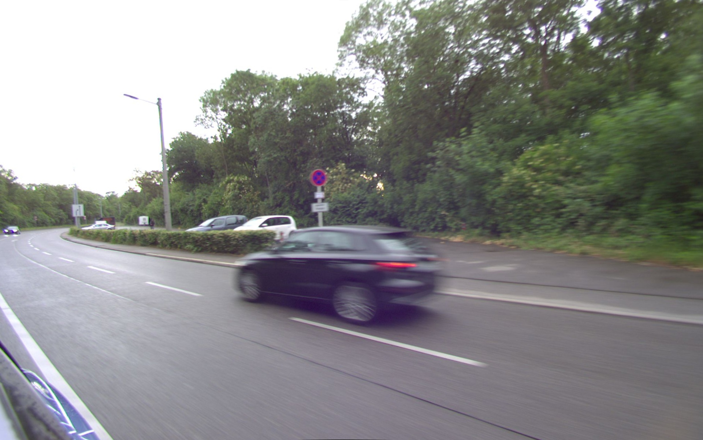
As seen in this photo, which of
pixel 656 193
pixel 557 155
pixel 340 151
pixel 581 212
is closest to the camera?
pixel 656 193

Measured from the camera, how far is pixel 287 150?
33.4 metres

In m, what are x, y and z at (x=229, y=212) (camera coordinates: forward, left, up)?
(41.22, 13.23, 0.73)

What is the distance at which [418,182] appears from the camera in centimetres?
2405

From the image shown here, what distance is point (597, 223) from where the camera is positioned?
12.4 m

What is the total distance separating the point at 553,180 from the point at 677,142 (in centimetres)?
549

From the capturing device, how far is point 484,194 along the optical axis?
17.3 m

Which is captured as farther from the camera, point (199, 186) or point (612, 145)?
point (199, 186)

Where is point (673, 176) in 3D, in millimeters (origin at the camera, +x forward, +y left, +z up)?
(10026, -8989, 1131)

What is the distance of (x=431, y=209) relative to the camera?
21.0m

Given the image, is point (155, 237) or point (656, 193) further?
point (155, 237)

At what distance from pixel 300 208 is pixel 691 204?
30.5 metres

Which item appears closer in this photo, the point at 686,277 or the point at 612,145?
the point at 686,277

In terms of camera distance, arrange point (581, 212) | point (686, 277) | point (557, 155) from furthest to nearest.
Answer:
point (557, 155) → point (581, 212) → point (686, 277)

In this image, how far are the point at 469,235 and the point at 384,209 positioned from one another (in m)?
8.79

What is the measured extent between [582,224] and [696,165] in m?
3.83

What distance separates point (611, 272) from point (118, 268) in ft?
49.8

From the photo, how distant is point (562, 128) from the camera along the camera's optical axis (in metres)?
17.4

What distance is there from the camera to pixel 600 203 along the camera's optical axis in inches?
509

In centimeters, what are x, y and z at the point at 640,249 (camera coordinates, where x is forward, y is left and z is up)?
(1020, -821, -84)

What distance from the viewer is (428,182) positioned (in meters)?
22.1

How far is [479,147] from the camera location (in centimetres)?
1731

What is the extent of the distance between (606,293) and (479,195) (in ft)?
36.6
